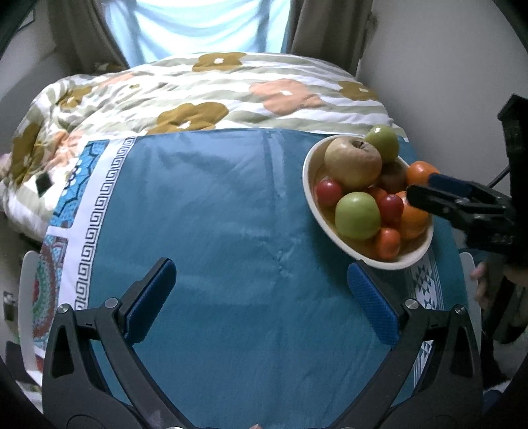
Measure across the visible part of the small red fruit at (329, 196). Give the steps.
True size ≈ 3.1 cm
Edges: (329, 179), (329, 207)
Size in pixels = 207 - 179 = 28 px
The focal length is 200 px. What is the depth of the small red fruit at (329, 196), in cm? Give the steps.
Depth = focal length · true size / size in pixels = 200 · 3.1 / 28 = 22.1 cm
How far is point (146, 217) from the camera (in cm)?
21.2
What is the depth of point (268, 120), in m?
0.63
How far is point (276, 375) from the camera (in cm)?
13.6
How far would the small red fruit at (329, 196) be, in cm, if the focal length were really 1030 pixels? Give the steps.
Depth = focal length · true size / size in pixels = 1030 · 3.1 / 28 = 114.0 cm
